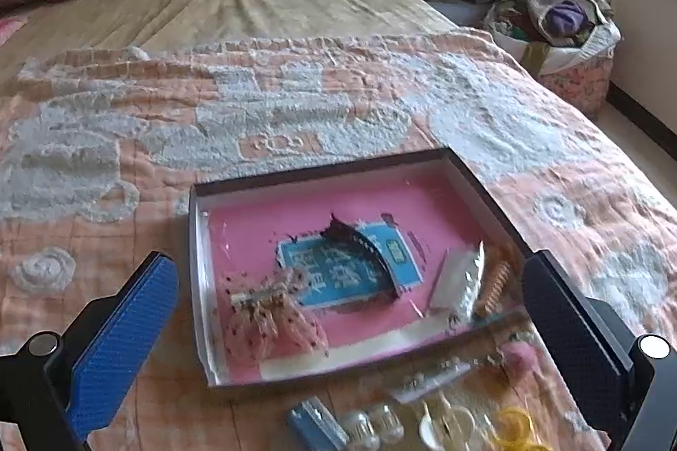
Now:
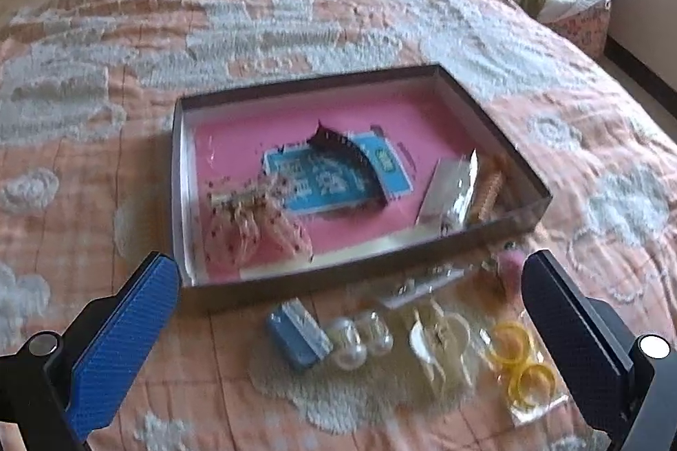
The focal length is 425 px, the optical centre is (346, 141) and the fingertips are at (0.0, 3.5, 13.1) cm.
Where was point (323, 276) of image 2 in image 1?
[338, 373]
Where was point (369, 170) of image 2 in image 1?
[381, 263]
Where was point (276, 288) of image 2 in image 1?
[295, 385]
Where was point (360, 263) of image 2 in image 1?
[373, 361]
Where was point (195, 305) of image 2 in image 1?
[217, 397]
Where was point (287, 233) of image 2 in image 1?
[304, 331]
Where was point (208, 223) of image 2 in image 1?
[228, 319]
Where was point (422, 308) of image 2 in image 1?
[431, 401]
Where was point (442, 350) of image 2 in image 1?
[449, 439]
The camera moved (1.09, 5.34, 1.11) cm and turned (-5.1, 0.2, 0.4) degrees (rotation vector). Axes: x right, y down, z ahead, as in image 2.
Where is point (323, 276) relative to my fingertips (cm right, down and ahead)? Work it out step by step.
Match in image 1: (338, 373)
Lens distortion: too large to triangulate
Depth by eye ≈ 28.3 cm
Right of the camera ≈ -1.6 cm
Down from the camera ≈ 9.3 cm
From the fingertips = (right, down, depth) - fingertips = (-1.6, 9.3, 28.3) - (0.0, 3.5, 13.1) = (-1.6, 5.8, 15.2) cm
Would the fingertips close on that exact spot? no
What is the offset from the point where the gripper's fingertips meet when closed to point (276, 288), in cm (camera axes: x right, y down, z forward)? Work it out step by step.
Match in image 1: (295, 385)
Lens distortion: too large to triangulate
Depth by eye ≈ 27.7 cm
Right of the camera ≈ -4.8 cm
Down from the camera ≈ 10.1 cm
From the fingertips = (right, down, depth) - fingertips = (-4.8, 10.1, 27.7) - (0.0, 3.5, 13.1) = (-4.8, 6.6, 14.6) cm
Would the fingertips close on that exact spot? no
